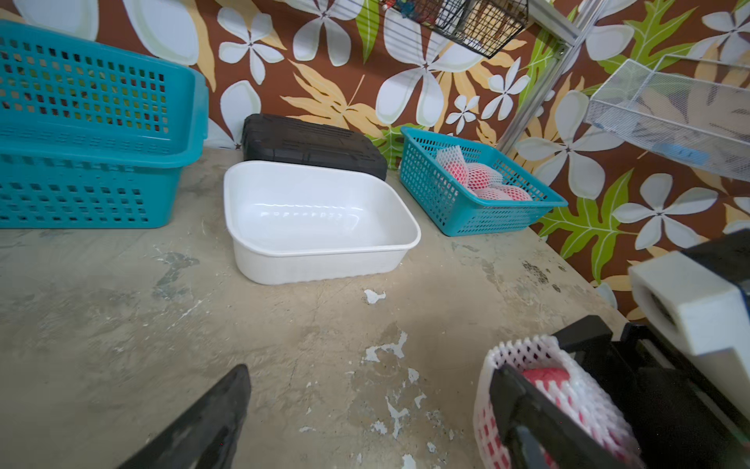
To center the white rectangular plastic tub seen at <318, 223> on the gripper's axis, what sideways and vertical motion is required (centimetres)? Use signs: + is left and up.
[+8.3, -8.3]
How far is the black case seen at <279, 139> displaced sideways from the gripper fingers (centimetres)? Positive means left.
+14.6
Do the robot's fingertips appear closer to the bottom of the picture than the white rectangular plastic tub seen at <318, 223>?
yes
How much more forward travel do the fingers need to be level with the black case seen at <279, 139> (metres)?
0.366
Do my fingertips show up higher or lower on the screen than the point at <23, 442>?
higher
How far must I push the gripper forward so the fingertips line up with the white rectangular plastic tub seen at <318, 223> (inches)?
11.9
